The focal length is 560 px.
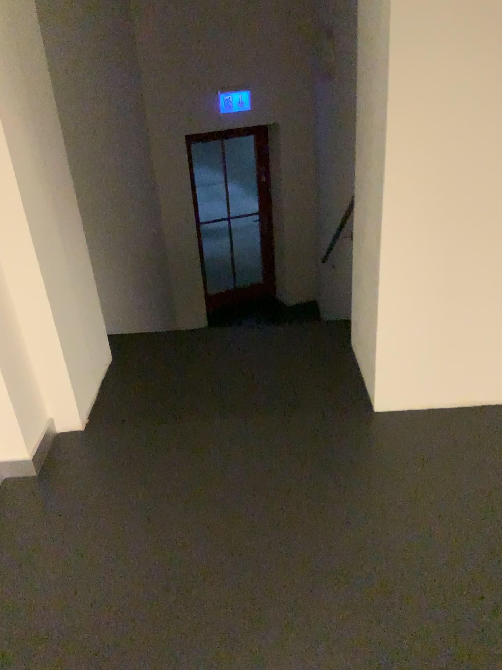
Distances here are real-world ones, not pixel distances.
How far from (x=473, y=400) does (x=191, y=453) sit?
3.80 ft

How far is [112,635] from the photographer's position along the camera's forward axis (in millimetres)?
1511

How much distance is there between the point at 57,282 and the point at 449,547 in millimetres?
1660

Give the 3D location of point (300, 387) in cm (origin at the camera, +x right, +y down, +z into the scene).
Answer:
(23, 27, 252)

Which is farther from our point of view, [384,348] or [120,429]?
[120,429]

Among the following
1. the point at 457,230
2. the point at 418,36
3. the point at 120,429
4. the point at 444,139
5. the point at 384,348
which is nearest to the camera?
the point at 418,36

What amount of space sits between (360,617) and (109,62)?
383 cm

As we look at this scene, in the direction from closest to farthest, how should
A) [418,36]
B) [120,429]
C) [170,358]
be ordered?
[418,36] → [120,429] → [170,358]

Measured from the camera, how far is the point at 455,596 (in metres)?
1.55

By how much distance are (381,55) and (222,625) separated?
1.71 m

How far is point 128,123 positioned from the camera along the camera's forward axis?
4.56 m

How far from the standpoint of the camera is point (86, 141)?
3.33 m

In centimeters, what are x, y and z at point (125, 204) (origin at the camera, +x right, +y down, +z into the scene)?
(-93, -92, 416)

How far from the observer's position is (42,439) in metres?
2.18

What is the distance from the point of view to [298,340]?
2875 mm

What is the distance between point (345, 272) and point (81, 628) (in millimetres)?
3252

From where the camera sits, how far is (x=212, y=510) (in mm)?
1900

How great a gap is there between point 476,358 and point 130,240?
291 centimetres

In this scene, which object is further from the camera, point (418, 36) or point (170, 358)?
point (170, 358)

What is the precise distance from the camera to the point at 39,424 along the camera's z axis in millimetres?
2148

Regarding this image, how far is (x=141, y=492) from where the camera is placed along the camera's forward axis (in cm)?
200

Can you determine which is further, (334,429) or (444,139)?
(334,429)

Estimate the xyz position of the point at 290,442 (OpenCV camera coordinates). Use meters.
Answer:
(0.16, 0.45, 2.19)
